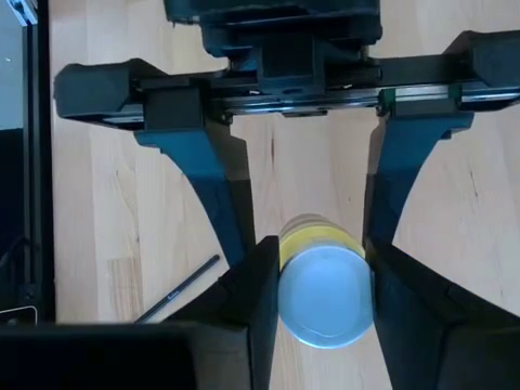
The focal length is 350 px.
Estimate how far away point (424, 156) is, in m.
0.13
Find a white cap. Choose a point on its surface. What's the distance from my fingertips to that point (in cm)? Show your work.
Where the fingertips would meet: pixel (327, 253), depth ≈ 10.9 cm
White cap: pixel (324, 287), depth ≈ 9.0 cm
Forward = object depth - fingertip depth = 9.0 - 10.9 = -1.9 cm
Right of the fingertips ≈ -0.2 cm
Down from the fingertips ≈ 0.6 cm
Distance = √(forward² + right² + down²) = √((-1.9)² + (-0.2)² + 0.6²) = 2.0 cm
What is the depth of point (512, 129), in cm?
28.8
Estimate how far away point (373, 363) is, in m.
0.28
